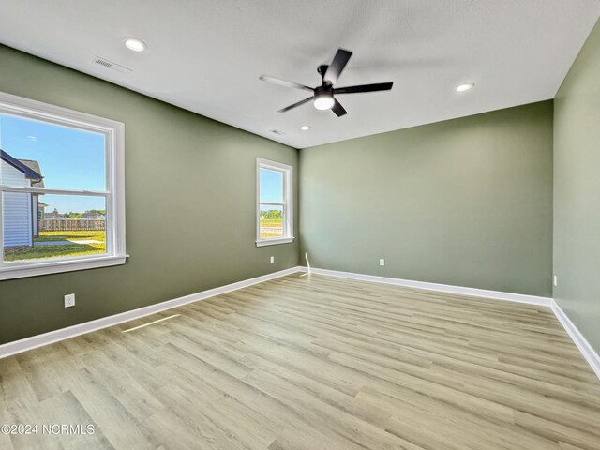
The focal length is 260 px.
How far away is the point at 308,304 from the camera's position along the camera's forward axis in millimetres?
3605

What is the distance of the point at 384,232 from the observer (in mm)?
4688

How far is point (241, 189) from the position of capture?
4465 millimetres

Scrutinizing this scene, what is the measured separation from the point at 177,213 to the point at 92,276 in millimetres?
1188

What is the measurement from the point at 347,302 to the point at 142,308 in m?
2.67

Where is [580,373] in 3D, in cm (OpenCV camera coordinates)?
(215, 114, 196)

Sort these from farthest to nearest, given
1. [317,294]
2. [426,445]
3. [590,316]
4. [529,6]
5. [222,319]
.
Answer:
[317,294], [222,319], [590,316], [529,6], [426,445]

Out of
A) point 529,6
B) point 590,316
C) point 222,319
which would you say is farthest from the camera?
point 222,319

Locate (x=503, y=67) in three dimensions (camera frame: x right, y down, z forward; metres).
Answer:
(2.06, -1.58, 2.59)

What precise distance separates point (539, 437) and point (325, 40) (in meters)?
3.03

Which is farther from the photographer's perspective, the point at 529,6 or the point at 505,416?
the point at 529,6

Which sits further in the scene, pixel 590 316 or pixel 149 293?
pixel 149 293

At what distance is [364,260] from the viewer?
4.92 m

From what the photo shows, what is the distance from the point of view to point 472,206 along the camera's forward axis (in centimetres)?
390

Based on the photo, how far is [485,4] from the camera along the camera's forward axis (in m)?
1.82

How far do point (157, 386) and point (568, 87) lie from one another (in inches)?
185

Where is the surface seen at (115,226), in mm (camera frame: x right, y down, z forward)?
(-2126, 16, 2967)

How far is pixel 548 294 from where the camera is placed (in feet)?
11.3

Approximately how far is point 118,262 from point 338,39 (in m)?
3.24

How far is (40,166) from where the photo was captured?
8.24 feet

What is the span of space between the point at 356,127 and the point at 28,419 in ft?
15.5

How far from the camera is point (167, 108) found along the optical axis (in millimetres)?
3428

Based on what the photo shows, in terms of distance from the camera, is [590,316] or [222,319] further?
[222,319]
